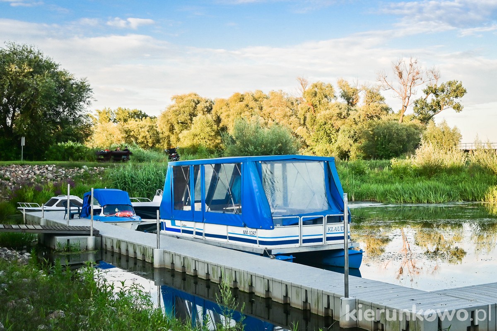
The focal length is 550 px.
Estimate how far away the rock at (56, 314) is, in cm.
689.1
